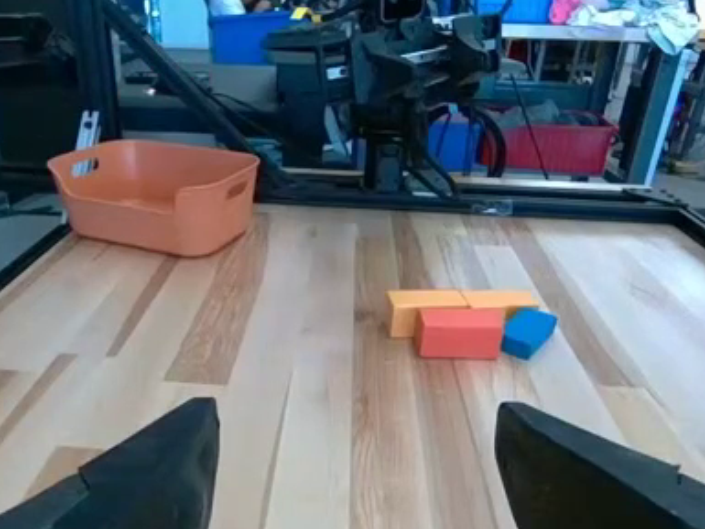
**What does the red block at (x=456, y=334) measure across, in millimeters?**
37 mm

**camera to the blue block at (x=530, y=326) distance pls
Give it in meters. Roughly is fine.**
0.47 m

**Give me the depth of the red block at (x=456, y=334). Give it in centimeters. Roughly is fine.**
45 cm

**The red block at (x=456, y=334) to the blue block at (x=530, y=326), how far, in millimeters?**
69 mm

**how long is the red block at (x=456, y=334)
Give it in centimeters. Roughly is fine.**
6 cm

